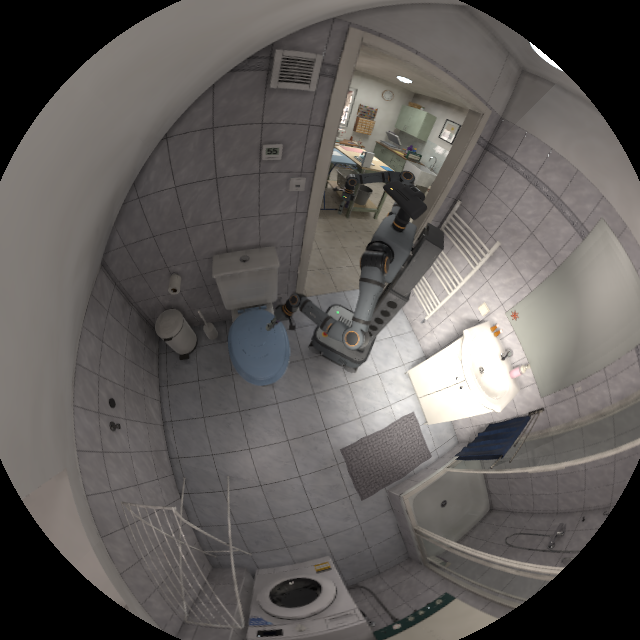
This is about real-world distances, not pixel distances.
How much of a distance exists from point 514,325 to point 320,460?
1.691 meters

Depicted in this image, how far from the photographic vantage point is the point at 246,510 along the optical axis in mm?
1021

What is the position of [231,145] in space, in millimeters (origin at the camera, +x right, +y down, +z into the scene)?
(-376, -741, 618)

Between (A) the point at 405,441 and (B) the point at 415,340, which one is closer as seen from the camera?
(A) the point at 405,441

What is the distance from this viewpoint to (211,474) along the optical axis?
3.648 feet

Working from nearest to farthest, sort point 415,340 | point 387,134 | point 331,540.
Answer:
point 331,540, point 415,340, point 387,134

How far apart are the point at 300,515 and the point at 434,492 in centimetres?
113.8

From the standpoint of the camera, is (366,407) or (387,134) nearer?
(366,407)

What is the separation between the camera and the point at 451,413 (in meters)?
1.250

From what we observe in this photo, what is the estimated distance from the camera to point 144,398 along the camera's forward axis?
3.484ft

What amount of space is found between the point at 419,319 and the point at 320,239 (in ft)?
5.020

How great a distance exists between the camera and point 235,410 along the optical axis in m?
1.407

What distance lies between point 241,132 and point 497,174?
1540 millimetres

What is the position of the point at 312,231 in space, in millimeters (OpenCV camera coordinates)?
(-46, -542, 1209)

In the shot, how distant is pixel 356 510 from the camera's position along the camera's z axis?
44.91 inches

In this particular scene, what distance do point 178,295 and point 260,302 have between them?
0.631 metres

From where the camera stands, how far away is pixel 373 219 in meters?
3.050

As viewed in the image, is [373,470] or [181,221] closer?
[181,221]

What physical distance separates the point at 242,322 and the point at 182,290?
52.6 cm

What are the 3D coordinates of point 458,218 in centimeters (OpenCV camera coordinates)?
(102.4, -75.0, 119.1)

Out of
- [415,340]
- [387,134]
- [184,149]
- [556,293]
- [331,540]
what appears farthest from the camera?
[387,134]

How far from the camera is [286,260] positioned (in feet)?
4.540

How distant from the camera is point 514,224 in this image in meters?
0.831
